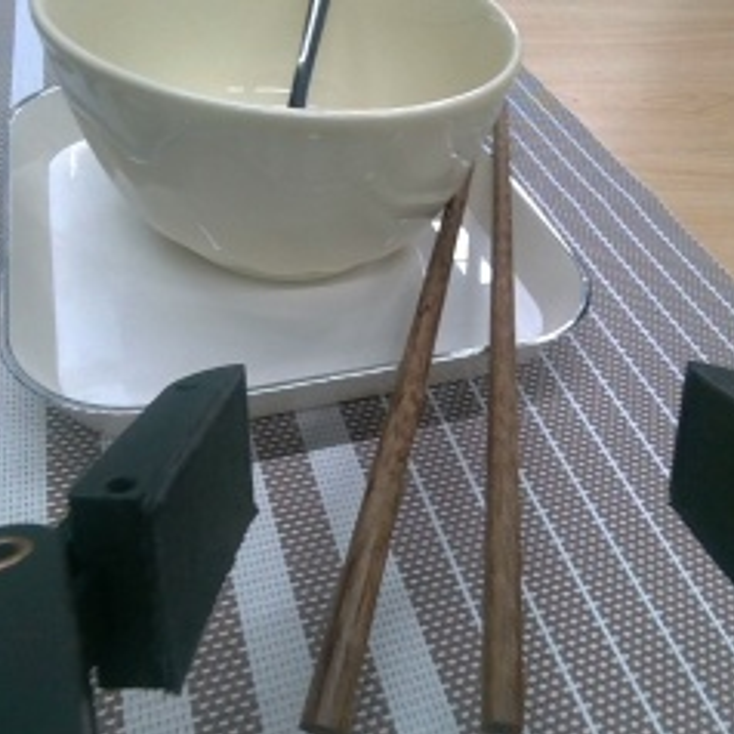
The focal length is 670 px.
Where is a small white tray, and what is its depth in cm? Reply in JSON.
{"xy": [127, 316], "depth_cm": 17.8}
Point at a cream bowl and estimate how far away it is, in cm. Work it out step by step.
Position in the image: (291, 192)
Endpoints: (87, 140), (482, 140)
Size in the image = 482 - 87 = 395 px
True size ~ 9.4 cm
Depth = focal length * true size / size in the image = 670 * 9.4 / 395 = 15.9 cm
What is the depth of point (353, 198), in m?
0.155
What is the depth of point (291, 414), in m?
0.167
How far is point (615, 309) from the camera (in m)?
0.214
